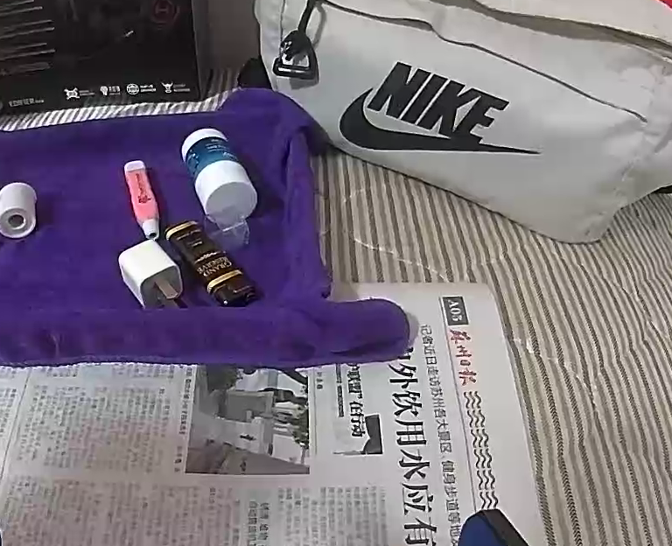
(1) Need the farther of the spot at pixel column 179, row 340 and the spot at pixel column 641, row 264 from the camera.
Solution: the spot at pixel column 641, row 264
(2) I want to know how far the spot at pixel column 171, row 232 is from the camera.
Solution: 13.3 in
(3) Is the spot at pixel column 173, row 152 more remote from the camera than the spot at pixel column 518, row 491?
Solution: yes
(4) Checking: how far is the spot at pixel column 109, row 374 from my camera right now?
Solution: 10.8 in
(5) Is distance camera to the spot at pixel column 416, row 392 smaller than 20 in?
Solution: yes
